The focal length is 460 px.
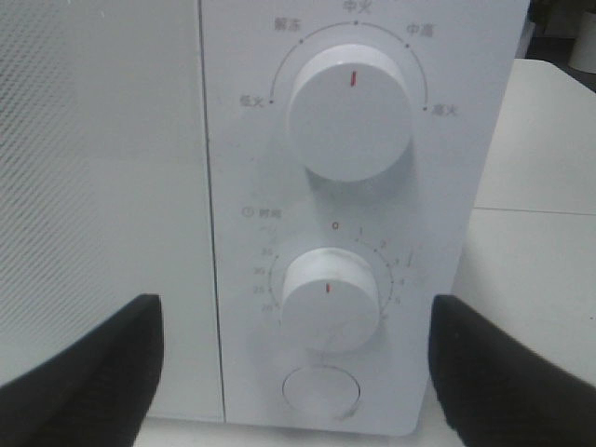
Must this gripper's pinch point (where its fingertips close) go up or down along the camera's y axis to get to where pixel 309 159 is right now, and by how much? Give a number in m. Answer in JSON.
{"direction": "up", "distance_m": 0.045}

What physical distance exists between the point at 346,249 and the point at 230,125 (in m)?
0.064

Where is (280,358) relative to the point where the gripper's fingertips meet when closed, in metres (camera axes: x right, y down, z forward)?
(-0.008, 0.037, 0.089)

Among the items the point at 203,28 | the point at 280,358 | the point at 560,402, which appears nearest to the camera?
the point at 560,402

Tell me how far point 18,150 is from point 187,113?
0.066 metres

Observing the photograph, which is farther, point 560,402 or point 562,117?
point 562,117

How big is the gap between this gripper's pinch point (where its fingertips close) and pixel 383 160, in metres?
0.055

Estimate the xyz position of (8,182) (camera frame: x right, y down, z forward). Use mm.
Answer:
(-108, -9, 176)

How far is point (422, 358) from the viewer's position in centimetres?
20.3

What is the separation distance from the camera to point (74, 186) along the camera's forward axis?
0.175m

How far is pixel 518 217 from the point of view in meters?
0.455

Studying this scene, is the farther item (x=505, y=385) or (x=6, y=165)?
(x=6, y=165)

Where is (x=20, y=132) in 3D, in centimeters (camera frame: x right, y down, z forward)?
(-9.8, -2.6, 16.6)

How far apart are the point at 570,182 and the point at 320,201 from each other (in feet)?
1.499

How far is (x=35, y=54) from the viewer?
152mm

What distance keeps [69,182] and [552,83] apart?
0.905 meters

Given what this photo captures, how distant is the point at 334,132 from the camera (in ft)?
0.449

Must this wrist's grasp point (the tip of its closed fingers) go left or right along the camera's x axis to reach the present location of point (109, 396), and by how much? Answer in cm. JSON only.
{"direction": "left", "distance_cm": 3.5}

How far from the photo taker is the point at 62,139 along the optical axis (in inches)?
6.52

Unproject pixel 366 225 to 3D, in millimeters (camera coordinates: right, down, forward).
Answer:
(25, 7, 171)

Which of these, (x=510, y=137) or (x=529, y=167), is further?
(x=510, y=137)

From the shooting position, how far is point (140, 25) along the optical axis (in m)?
0.144

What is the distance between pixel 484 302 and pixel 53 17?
0.320m

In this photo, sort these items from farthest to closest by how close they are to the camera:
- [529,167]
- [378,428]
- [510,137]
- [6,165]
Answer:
[510,137]
[529,167]
[378,428]
[6,165]

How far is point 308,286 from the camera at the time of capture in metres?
0.166

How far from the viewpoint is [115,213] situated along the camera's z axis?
17.9 centimetres

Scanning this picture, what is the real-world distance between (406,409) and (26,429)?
194 mm
